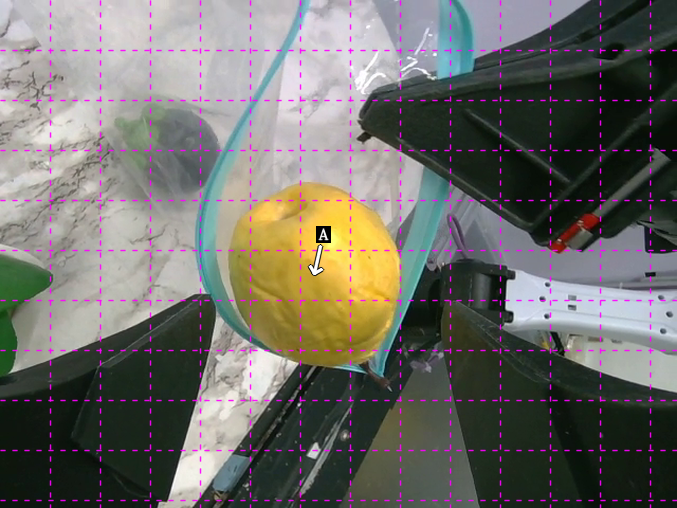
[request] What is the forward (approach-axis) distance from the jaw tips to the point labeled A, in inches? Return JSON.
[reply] {"estimate_in": 0.3}
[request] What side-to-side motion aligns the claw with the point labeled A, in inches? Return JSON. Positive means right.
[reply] {"right_in": -0.1}
